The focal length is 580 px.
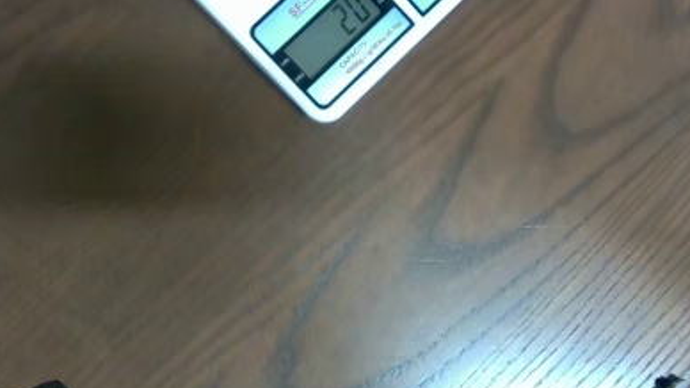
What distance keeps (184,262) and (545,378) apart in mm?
204

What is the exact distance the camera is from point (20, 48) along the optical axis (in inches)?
12.39

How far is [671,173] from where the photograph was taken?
1.047 ft

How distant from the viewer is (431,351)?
0.31m

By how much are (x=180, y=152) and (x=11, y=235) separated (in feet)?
0.32

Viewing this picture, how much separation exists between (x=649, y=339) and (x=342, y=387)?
0.17 metres

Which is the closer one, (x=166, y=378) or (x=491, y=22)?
(x=166, y=378)

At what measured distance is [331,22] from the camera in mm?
302

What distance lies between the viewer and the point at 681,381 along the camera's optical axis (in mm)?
308

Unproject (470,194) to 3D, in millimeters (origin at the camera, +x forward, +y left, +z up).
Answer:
(315, -69, -1)

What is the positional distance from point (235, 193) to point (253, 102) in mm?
50

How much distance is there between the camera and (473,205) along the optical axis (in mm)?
314

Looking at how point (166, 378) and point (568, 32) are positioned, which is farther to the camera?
point (568, 32)

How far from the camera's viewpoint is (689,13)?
32.8 centimetres

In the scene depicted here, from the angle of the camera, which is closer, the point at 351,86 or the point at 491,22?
the point at 351,86

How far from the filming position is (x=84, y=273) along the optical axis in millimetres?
305

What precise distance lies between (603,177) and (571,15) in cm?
9.3

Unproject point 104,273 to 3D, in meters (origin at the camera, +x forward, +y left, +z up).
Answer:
(0.305, 0.126, -0.042)

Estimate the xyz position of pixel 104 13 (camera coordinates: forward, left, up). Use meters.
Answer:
(0.318, 0.129, 0.096)

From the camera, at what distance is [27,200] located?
1.009ft

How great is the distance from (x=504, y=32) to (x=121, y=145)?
0.22m
